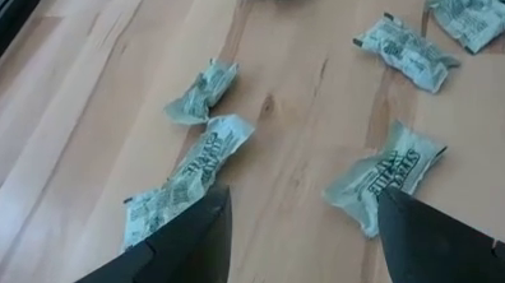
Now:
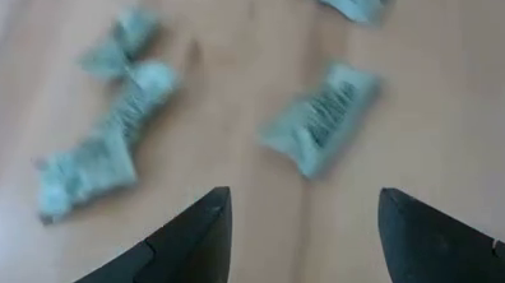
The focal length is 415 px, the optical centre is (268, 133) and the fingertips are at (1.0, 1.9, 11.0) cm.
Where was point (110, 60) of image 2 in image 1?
[192, 109]
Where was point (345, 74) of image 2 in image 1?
[410, 139]
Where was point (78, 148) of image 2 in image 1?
[161, 189]
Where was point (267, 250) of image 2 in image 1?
out of view
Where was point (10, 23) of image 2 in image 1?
[107, 68]
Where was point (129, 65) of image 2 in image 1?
[208, 115]
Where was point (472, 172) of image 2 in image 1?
out of view
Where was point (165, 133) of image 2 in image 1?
[236, 183]
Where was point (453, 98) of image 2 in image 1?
out of view
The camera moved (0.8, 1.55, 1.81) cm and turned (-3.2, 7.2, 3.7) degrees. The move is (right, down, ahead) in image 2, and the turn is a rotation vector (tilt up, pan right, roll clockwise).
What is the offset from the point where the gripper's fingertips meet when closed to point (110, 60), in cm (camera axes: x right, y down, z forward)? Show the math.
In image 1: (192, 109)
Lens distortion: small
Without the rotation = (192, 109) rotated by (3.2, -7.2, -3.7) degrees = (134, 91)
Parallax in y = 91 - 60 = 31 px
Pixels from centre = 91 - 133 = -42 px
Depth = (focal length × move down - pixels from centre × move ahead) / parallax = (415 × 1.55 - (-42) × 1.81) / 31 = (643.25 - (-76.02)) / 31 = 719.27 / 31 = 23.2 cm
Right of the camera = (x - centre x) × depth / focal length = (110 - 268) × 23.2 / 415 = -8.8 cm
Down from the camera = (y - centre y) × depth / focal length = (60 - 133) × 23.2 / 415 = -4.1 cm
From the fingertips = (right, down, depth) - fingertips = (-8.8, -4.1, 23.2) - (1.0, 1.9, 11.0) = (-9.8, -6.0, 12.2) cm
Is that point where the fingertips would close? no
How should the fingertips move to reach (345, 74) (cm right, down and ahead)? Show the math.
In image 1: (410, 139)
Lens distortion: small
Without the rotation = (410, 139) rotated by (3.2, -7.2, -3.7) degrees = (353, 109)
Parallax in y = 109 - 74 = 35 px
Pixels from centre = 109 - 133 = -24 px
Depth = (focal length × move down - pixels from centre × move ahead) / parallax = (415 × 1.55 - (-24) × 1.81) / 35 = (643.25 - (-43.44)) / 35 = 686.69 / 35 = 19.6 cm
Right of the camera = (x - centre x) × depth / focal length = (345 - 268) × 19.6 / 415 = 3.6 cm
Down from the camera = (y - centre y) × depth / focal length = (74 - 133) × 19.6 / 415 = -2.8 cm
From the fingertips = (right, down, depth) - fingertips = (3.6, -2.8, 19.6) - (1.0, 1.9, 11.0) = (2.6, -4.7, 8.6) cm
Is that point where the fingertips would close? no
